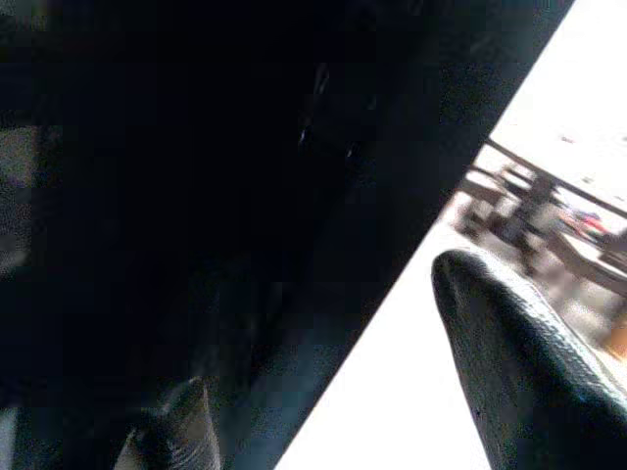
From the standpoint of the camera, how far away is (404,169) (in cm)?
7.3

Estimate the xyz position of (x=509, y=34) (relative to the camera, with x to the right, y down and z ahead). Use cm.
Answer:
(3.1, -3.1, 6.3)

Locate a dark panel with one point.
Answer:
(196, 196)

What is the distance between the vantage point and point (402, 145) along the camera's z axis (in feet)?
0.23

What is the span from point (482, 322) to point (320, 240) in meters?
0.04

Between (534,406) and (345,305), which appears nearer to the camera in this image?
(534,406)

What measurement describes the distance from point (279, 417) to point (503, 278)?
61 millimetres

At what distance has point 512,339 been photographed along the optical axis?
0.217ft

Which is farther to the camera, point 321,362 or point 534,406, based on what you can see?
point 321,362

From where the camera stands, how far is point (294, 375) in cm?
9.0

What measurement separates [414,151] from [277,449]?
0.08 m

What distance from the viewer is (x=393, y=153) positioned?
7.2cm

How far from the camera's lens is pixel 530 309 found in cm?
6.8

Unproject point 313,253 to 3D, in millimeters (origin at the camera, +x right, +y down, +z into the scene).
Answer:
(0, 5, 81)

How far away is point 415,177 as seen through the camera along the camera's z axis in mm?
74

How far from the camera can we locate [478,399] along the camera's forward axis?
3.10 inches

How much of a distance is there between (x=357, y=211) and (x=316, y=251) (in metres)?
0.01
